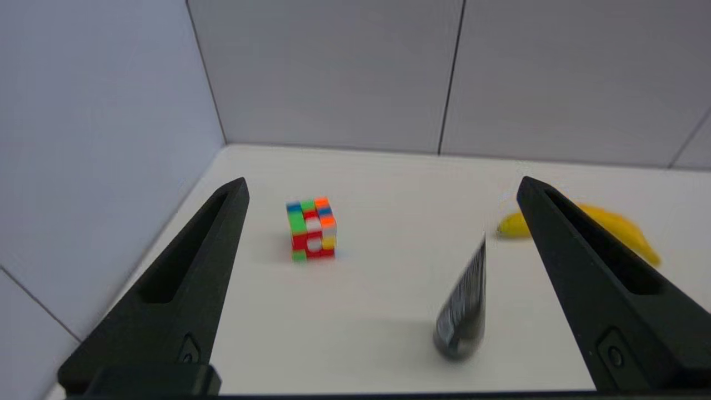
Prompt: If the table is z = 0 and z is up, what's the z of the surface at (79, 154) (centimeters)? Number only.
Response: 16.2

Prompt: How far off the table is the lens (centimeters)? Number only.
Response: 36.9

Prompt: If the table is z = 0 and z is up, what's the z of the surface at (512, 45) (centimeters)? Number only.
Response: 19.5

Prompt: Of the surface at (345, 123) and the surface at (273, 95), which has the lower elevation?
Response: surface at (345, 123)

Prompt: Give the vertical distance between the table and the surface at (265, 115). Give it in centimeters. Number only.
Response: 6.2

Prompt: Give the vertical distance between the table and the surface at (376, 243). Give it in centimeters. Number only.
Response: 0.0

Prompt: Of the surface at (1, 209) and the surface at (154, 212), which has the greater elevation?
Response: surface at (1, 209)

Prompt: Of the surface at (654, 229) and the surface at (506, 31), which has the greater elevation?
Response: surface at (506, 31)

